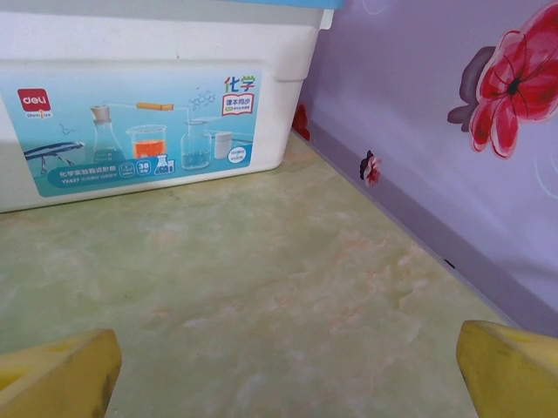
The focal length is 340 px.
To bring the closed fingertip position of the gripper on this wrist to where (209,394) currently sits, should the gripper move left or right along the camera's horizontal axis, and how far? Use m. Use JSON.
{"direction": "left", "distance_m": 0.041}

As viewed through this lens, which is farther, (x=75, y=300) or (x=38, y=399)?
(x=75, y=300)

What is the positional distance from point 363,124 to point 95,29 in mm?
324

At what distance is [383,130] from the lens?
41.6 cm

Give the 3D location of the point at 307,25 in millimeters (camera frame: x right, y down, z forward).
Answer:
(21, -149, 272)

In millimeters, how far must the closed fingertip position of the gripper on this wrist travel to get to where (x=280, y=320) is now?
141

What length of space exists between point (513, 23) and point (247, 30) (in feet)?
0.704

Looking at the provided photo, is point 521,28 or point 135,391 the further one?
point 521,28

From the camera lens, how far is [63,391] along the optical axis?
0.072 m

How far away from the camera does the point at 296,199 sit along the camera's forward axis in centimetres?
34.1

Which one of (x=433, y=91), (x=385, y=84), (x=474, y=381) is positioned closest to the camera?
(x=474, y=381)

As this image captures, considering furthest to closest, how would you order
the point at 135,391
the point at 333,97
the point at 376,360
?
the point at 333,97 > the point at 376,360 > the point at 135,391

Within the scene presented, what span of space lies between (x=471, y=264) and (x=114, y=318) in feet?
1.078

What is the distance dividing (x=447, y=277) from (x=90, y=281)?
0.276 meters

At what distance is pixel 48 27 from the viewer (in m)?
0.199

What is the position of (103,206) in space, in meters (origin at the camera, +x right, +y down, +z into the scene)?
(-0.155, -0.002, 0.293)

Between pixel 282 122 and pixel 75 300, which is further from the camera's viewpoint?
pixel 282 122

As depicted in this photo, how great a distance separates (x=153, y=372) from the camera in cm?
19.0

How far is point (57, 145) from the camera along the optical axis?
248 millimetres

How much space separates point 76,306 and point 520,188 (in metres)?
0.357

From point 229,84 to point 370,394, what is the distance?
246mm

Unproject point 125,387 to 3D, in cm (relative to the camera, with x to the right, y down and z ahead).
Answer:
(-8.5, 9.6, 18.2)

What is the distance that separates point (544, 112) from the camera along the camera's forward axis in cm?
26.5

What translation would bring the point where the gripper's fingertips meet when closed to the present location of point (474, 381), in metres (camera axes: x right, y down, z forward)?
(0.048, 0.008, -0.007)

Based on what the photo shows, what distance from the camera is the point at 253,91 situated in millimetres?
294

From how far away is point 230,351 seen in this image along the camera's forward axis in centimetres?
20.6

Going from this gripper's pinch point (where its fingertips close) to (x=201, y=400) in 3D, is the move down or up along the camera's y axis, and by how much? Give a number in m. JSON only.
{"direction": "down", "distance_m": 0.067}
